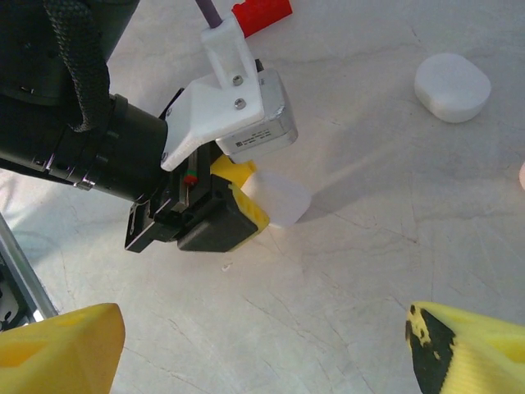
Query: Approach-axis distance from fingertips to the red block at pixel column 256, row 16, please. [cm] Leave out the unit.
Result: 34.6
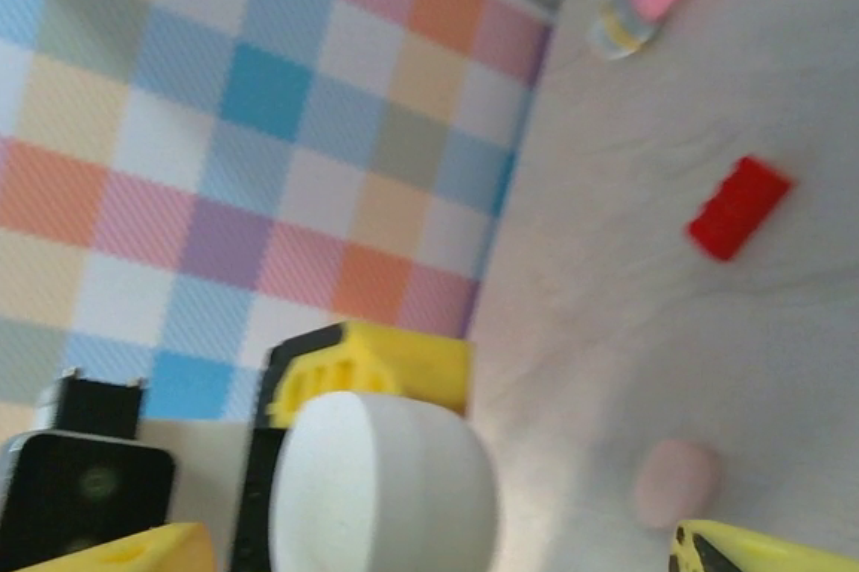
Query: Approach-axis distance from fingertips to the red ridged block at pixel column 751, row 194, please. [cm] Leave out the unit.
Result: 30.0
